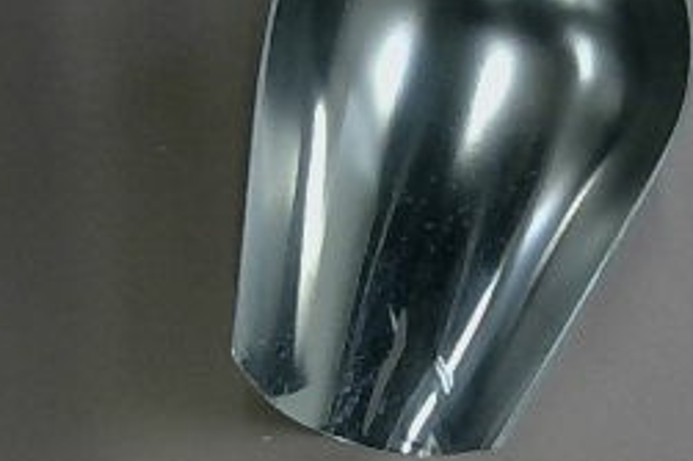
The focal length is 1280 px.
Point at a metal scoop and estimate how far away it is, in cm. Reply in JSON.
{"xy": [459, 144], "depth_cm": 30.3}
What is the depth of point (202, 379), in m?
0.325
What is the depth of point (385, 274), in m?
0.307
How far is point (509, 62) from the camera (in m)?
0.300
